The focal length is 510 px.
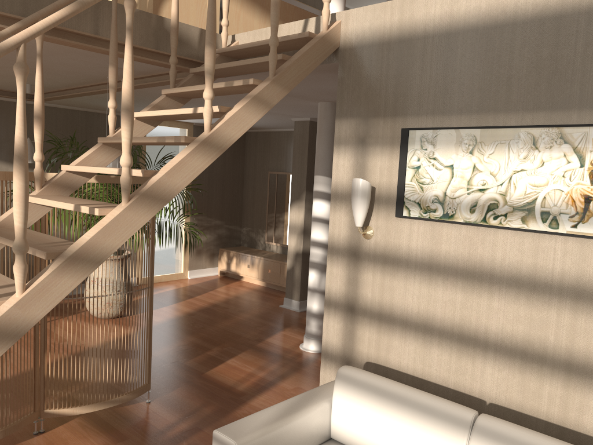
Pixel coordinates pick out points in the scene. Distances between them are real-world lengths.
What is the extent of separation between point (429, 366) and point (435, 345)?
13cm

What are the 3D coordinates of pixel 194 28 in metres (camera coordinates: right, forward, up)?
(-0.71, 3.59, 1.35)

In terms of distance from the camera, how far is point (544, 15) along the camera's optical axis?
232 cm

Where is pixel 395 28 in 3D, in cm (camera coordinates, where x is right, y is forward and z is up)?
(55, 284, 107)

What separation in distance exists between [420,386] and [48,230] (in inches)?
193

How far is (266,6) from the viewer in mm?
5395

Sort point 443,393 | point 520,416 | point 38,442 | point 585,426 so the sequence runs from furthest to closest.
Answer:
1. point 38,442
2. point 443,393
3. point 520,416
4. point 585,426

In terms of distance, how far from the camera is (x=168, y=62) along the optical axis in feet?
11.5

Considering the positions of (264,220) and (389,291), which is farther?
(264,220)

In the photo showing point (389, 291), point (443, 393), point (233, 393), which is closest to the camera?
point (443, 393)

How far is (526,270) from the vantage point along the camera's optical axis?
2414mm

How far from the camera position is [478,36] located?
8.30 feet

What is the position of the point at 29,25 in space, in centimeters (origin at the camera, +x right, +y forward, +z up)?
(-140, 269, 103)

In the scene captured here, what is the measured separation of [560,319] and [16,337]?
227 cm

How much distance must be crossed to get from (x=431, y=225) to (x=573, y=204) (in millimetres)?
696

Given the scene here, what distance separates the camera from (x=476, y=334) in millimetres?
2587

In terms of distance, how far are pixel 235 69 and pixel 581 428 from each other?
2657 mm

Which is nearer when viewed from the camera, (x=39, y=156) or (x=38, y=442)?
(x=39, y=156)

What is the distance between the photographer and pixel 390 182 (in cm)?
289

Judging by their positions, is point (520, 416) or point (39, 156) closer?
point (520, 416)

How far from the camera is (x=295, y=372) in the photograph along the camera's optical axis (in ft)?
14.6

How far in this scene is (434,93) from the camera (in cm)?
270

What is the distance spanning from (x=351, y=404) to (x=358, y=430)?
12cm
